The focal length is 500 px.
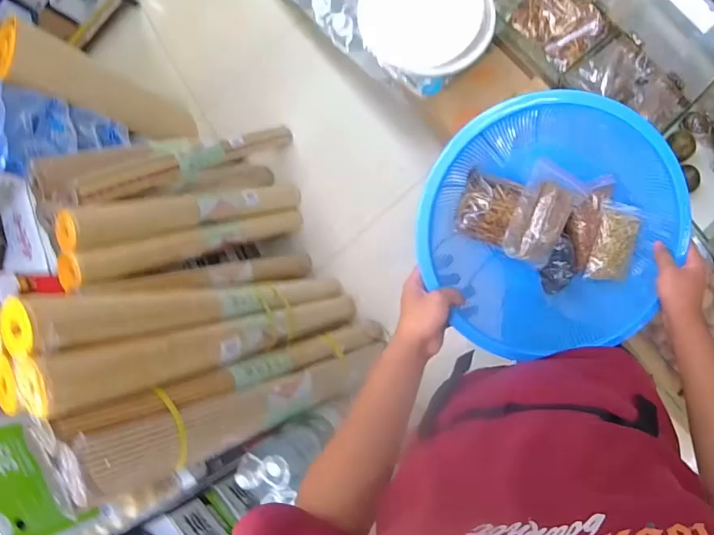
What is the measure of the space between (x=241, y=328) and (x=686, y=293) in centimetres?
82.4

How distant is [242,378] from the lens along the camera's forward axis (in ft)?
3.214

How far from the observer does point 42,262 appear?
91.8cm

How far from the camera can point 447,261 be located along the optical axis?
2.247ft

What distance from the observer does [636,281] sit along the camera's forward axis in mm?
613

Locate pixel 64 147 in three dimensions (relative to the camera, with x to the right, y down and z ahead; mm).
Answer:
(-766, -274, 1087)

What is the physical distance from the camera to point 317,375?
3.902ft

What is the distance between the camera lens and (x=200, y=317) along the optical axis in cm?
91.9

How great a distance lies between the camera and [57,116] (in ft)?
3.678

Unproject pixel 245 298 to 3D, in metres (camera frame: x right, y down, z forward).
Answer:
(-0.257, 0.074, 1.118)

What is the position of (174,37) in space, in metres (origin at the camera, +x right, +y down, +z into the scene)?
(-0.942, -1.082, 2.130)

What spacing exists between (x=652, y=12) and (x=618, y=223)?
1.459 feet

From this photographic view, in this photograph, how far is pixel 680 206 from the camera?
0.523m

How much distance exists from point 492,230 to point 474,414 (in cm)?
28.7

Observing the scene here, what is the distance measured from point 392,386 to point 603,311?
1.048ft

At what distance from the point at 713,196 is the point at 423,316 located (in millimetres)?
654

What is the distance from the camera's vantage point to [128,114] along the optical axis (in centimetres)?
161.4
